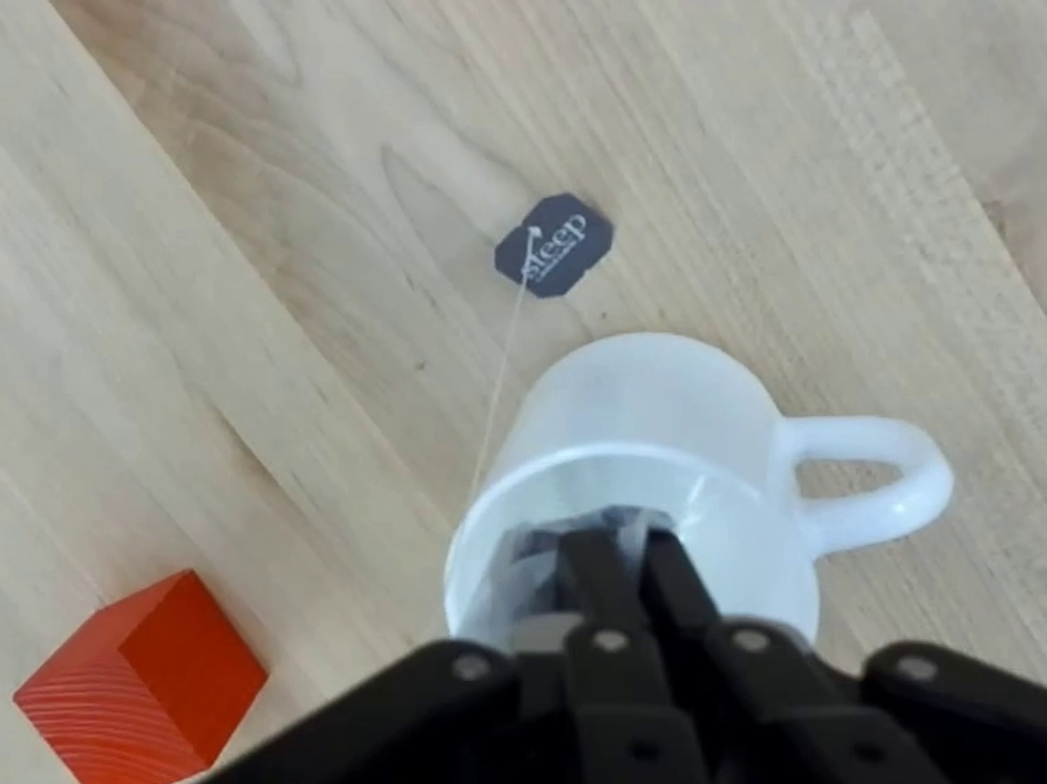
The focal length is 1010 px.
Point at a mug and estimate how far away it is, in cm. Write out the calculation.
Location: (653, 430)
Edges: (483, 482), (951, 490)
Size in the image = √((951 - 483)² + (490 - 482)²) = 468 px
Physical size ≈ 9.7 cm
Depth = focal length · physical size / size in the image = 1010 · 9.7 / 468 = 20.9 cm
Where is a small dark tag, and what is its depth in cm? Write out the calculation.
Location: (543, 262)
Edges: (521, 283), (590, 208)
Size in the image = √((590 - 521)² + (283 - 208)²) = 102 px
Physical size ≈ 2.7 cm
Depth = focal length · physical size / size in the image = 1010 · 2.7 / 102 = 26.7 cm
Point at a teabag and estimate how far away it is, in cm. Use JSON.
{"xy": [513, 567], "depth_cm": 20.0}
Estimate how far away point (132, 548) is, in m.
0.356
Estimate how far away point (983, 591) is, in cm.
28.8
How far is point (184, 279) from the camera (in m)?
0.306
